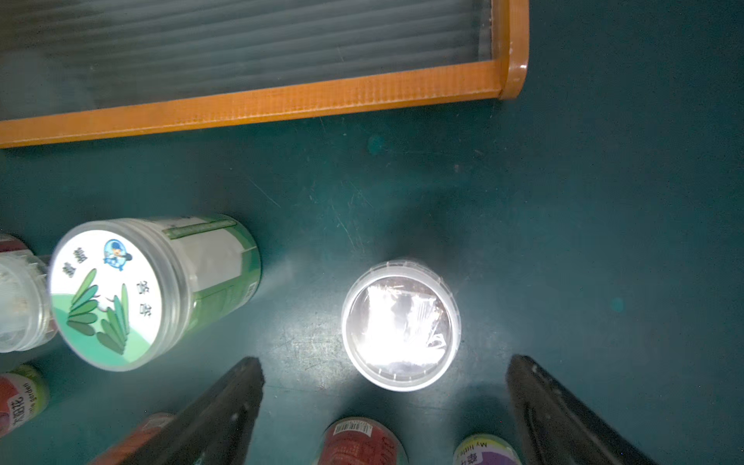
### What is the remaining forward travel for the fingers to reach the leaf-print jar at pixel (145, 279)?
Ignoring sideways offset, the leaf-print jar at pixel (145, 279) is ahead of the fingertips along the tool axis by 5.5 cm.

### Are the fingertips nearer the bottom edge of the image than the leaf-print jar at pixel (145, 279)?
Yes.

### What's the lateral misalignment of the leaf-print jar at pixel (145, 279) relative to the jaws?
The lateral move that lines the hand up with the leaf-print jar at pixel (145, 279) is 13.5 cm left.

